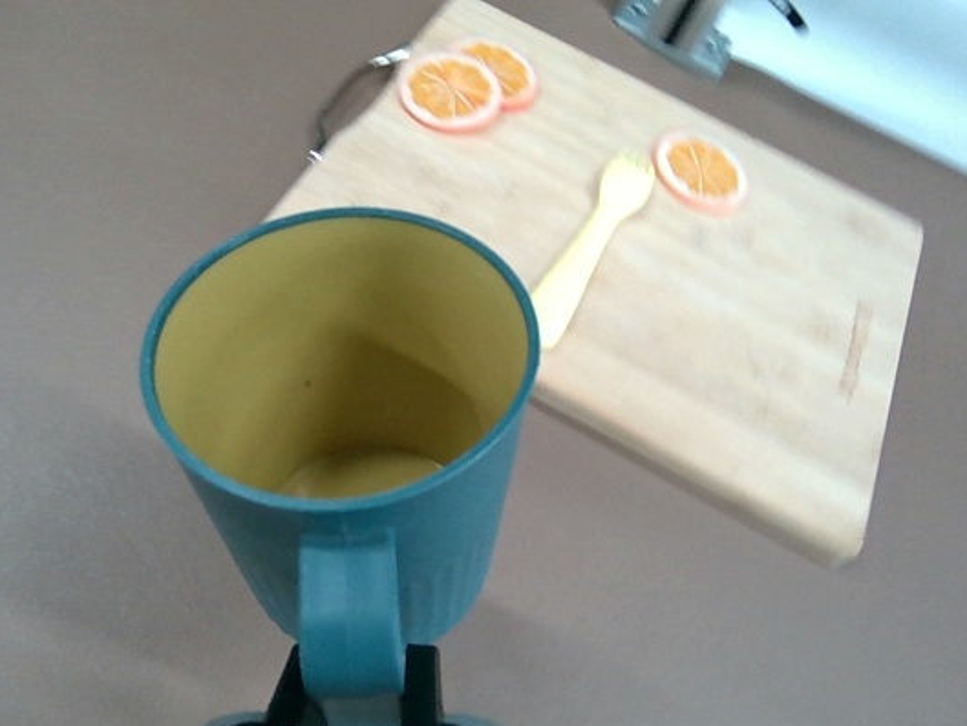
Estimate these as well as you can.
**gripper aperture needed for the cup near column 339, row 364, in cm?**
7 cm

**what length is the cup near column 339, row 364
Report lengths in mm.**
101 mm

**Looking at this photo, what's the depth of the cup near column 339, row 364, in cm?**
18 cm

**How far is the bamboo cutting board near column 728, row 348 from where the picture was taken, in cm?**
37 cm

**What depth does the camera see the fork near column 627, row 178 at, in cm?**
39 cm

